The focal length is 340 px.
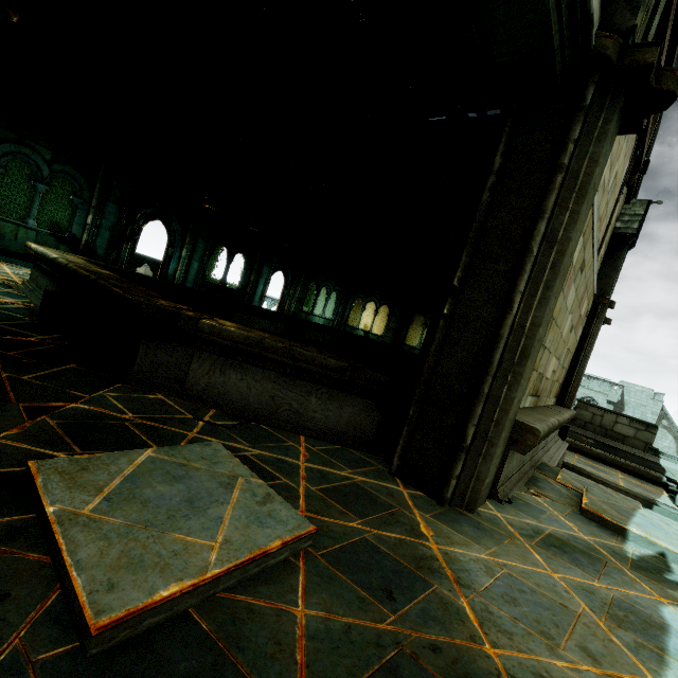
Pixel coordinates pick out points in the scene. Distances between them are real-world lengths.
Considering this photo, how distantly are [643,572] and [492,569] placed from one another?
1775 mm

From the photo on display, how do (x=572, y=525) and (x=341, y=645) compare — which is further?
(x=572, y=525)

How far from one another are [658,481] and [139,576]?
520 inches

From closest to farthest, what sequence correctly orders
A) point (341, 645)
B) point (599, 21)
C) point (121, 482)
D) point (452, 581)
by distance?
point (341, 645), point (121, 482), point (452, 581), point (599, 21)

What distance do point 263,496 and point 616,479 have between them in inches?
420

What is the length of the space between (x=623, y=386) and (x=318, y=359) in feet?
132

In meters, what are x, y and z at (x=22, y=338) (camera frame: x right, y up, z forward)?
(-3.64, 0.01, 3.90)

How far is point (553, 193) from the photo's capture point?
8.99 ft

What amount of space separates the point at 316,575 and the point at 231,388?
7.33 feet

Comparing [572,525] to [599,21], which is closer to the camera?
[599,21]

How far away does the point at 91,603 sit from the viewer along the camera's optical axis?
1.14 m

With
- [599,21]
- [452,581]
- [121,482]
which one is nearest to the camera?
[121,482]

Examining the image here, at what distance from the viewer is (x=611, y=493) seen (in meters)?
5.07

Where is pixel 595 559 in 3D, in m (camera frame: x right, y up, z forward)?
(2.15, -1.85, 2.84)

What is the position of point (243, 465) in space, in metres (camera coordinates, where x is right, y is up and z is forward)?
(-0.65, -0.86, 2.31)

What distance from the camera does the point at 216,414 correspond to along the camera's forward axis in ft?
10.9

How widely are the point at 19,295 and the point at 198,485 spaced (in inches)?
256

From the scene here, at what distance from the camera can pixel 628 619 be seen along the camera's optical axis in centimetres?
217

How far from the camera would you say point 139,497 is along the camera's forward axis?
169cm

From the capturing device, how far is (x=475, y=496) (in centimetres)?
295

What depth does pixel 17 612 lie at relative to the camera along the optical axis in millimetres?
1134

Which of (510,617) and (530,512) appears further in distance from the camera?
(530,512)

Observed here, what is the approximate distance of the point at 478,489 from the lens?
2.95 metres
